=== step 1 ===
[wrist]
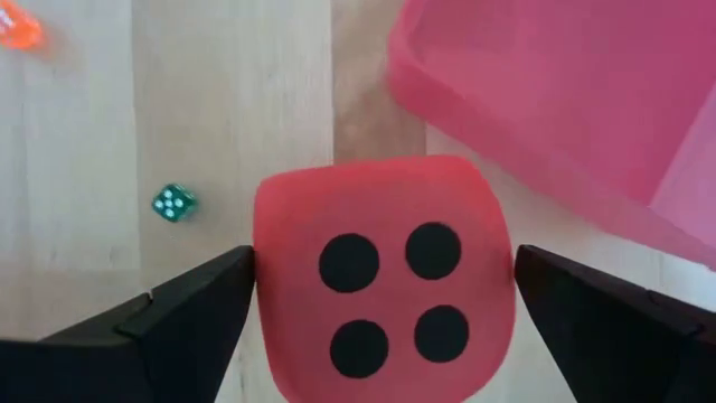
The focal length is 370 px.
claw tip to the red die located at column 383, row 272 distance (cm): 1.0
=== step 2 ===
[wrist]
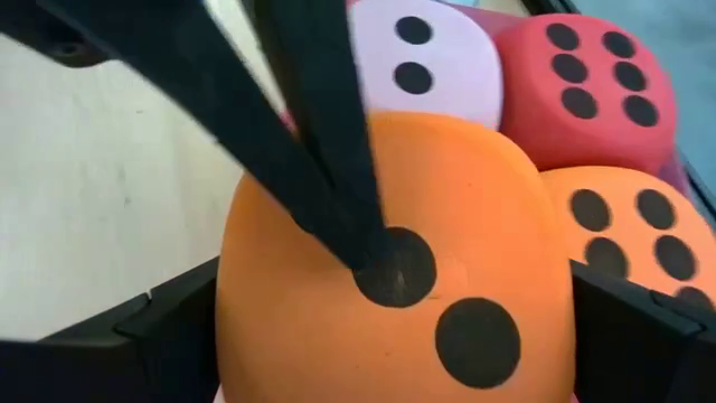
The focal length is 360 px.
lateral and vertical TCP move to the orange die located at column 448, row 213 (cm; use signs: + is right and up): 0.9, 2.6
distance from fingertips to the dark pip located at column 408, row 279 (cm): 3.4
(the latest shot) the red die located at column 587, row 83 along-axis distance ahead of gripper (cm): 7.3
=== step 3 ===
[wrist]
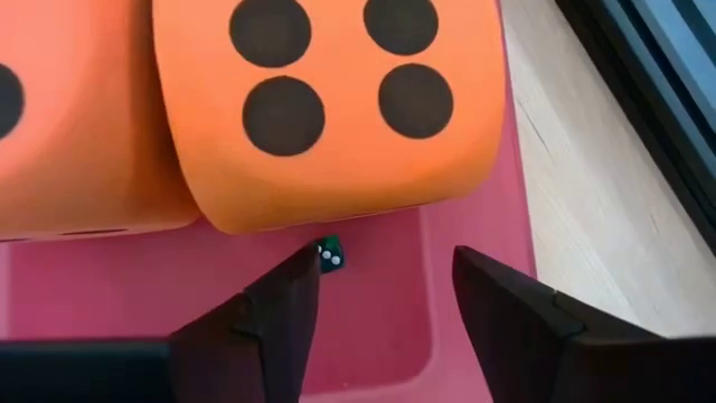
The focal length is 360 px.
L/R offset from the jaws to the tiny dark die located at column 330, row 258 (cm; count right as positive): -2.1
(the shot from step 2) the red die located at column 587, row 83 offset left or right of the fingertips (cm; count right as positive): 9.3
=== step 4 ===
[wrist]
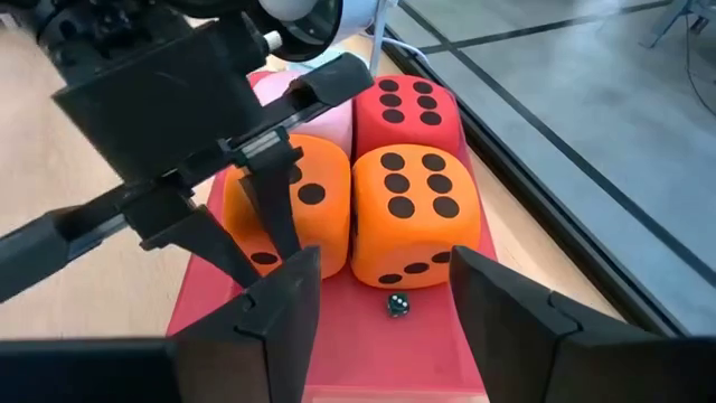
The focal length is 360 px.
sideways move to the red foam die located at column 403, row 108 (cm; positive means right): 2.6
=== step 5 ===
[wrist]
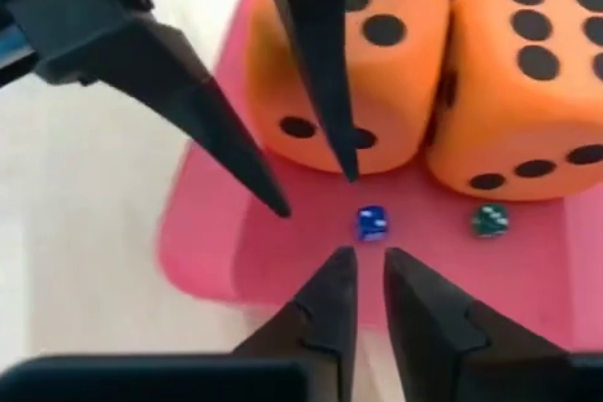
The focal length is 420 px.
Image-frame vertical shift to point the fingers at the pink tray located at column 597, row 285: down
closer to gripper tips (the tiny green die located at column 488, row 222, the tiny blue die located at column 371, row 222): tiny blue die
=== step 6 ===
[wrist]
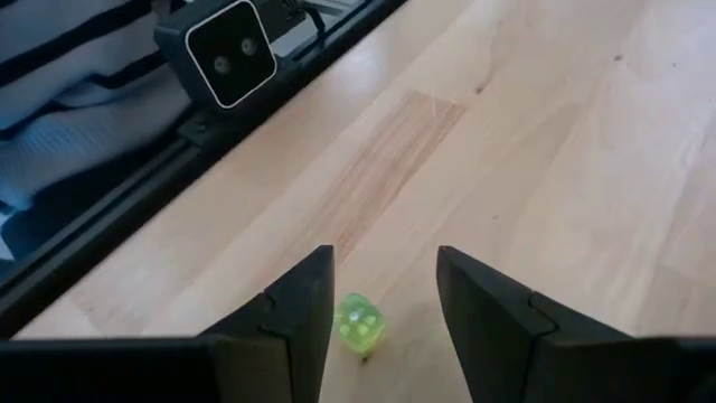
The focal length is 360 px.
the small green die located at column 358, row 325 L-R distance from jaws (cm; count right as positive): -1.0
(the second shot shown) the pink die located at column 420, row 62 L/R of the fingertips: right
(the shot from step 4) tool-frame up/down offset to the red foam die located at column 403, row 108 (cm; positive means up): 2.3
